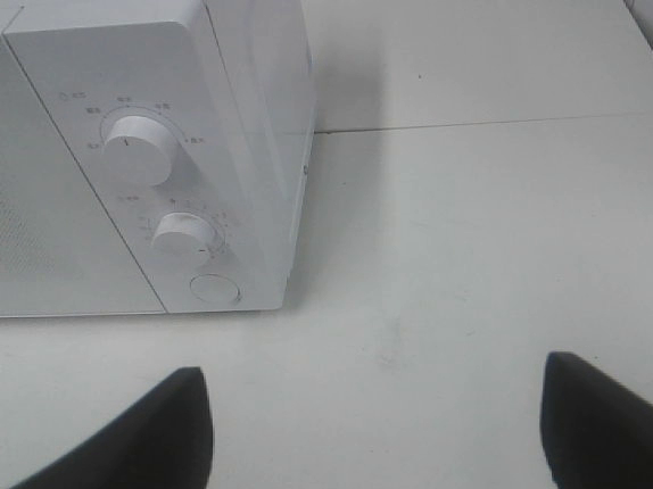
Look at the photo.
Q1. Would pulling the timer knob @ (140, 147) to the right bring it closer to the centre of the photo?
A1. yes

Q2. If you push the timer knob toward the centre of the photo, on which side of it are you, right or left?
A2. left

